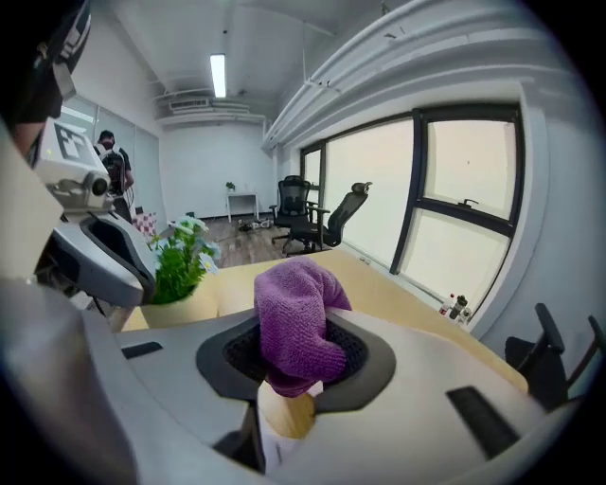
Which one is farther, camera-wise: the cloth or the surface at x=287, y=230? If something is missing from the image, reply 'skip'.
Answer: the surface at x=287, y=230
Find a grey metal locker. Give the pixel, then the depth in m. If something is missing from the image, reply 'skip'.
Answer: skip
